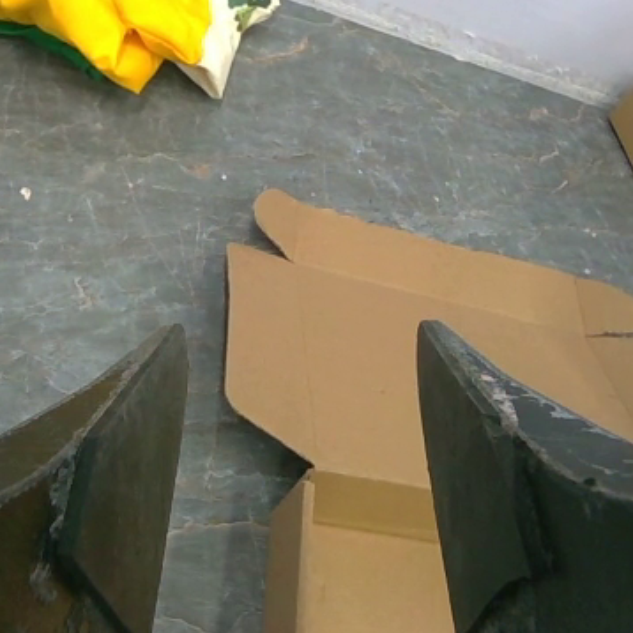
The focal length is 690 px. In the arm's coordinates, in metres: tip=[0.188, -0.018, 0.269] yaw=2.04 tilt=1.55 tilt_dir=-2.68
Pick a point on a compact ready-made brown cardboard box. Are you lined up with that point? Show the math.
Compact ready-made brown cardboard box: pixel (326, 313)
Where the gripper would land if lowered vertically: (112, 596)
Error right in the image: about 0.117 m
Error up in the image: about 0.189 m
Image right, in the arm's axes = (cos(yaw), sin(yaw)) = (cos(2.04), sin(2.04)) = (-0.452, 0.892)
Image up, in the arm's axes = (-sin(yaw), cos(yaw)) = (-0.892, -0.452)
Move = error right * image right + error up * image up = 0.117 * (-0.452, 0.892) + 0.189 * (-0.892, -0.452) = (-0.221, 0.019) m
Target = tip + move = (0.188, -0.018) + (-0.221, 0.019) = (-0.033, 0.001) m
Length of the move = sqrt((-0.221)^2 + 0.019^2) = 0.222 m
Lined up (within 0.02 m)? 0.222 >= 0.02, so no
